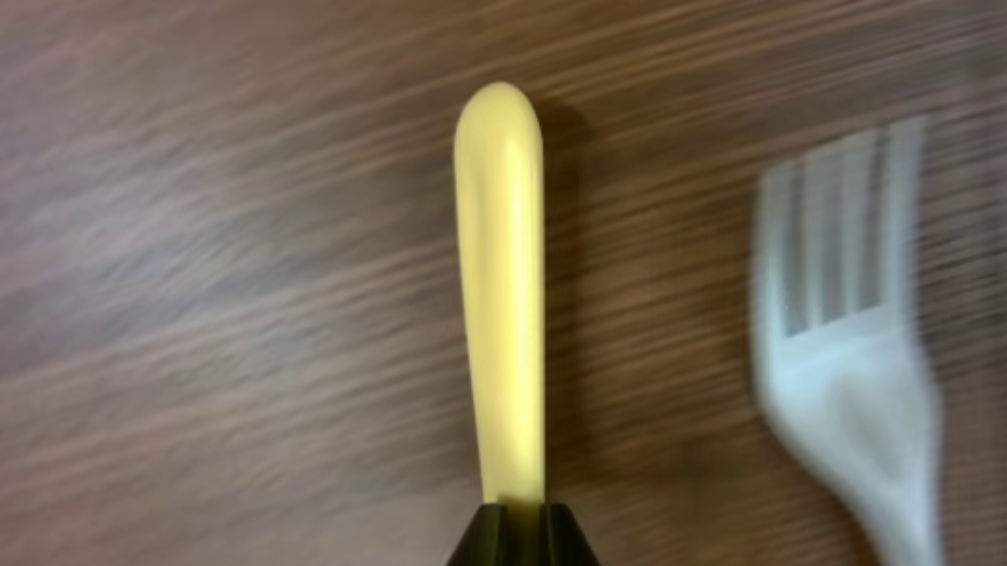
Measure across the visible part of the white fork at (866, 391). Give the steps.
Real span ~ 3.1 cm
Edges: (761, 401), (934, 386)
Span in the image = sqrt((934 - 761)**2 + (401 - 386)**2) = 174 px
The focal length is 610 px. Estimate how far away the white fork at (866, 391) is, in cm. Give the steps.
Depth = focal length * real span / span in the image = 610 * 3.1 / 174 = 10.9 cm
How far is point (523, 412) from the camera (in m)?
0.095
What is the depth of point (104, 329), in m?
0.108
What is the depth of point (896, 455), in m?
0.109
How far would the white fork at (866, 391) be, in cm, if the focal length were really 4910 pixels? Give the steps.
Depth = focal length * real span / span in the image = 4910 * 3.1 / 174 = 87.5 cm
